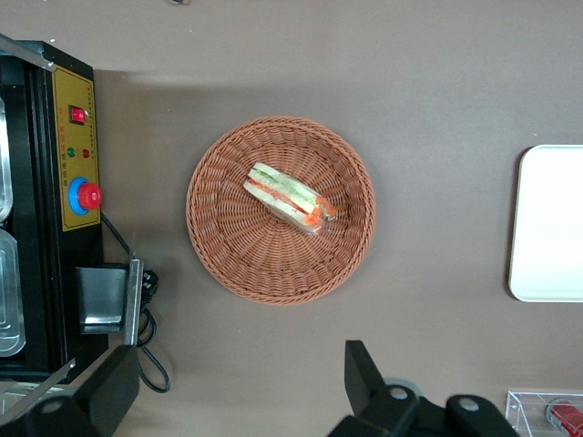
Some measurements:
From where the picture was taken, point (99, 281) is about 55.6 centimeters away.
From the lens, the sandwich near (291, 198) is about 48.3 centimeters away.
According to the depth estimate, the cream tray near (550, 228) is 59.1 centimeters from the camera.
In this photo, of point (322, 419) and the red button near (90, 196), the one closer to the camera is the red button near (90, 196).
